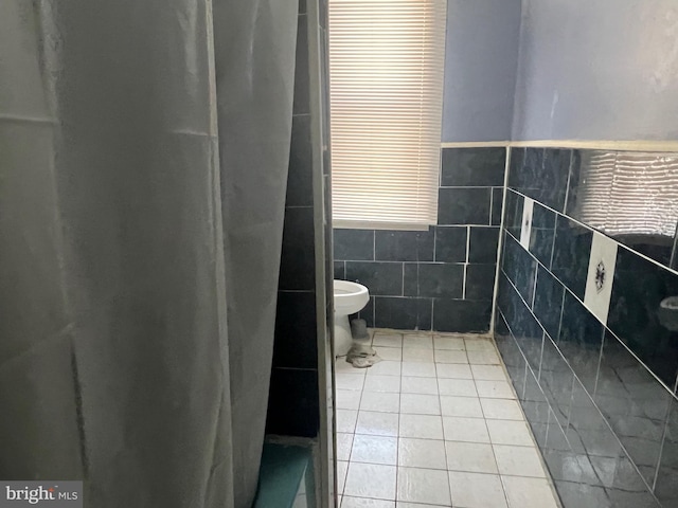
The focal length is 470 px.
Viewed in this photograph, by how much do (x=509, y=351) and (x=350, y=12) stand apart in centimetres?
207

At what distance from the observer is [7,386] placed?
1.38 ft

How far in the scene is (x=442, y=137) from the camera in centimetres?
275

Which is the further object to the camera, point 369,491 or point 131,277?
point 369,491

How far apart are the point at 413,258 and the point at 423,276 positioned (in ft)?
0.42

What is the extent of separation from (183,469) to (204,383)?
0.38 feet

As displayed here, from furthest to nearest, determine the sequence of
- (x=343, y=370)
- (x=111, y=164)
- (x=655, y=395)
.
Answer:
(x=343, y=370) > (x=655, y=395) > (x=111, y=164)

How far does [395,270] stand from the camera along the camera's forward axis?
296 centimetres

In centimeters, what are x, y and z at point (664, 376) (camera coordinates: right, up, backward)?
(71, -27, -103)

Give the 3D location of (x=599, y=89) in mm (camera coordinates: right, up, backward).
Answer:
(790, 500, -1438)

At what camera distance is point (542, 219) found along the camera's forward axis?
1.96 meters

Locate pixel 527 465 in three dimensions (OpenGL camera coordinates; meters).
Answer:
(0.74, -0.83, -1.86)

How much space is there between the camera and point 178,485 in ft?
2.11

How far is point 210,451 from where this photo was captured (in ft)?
2.30

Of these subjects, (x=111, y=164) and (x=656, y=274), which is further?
(x=656, y=274)

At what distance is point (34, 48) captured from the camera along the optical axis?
425 millimetres

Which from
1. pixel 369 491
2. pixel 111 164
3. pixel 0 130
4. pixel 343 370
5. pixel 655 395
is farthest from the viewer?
pixel 343 370

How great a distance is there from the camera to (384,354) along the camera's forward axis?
2.79 meters

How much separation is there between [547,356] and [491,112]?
56.5 inches

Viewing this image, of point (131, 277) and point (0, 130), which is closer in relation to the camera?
point (0, 130)

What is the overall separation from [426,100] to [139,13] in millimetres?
2397

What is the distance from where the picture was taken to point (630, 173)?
1209 mm

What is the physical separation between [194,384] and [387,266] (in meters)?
2.36
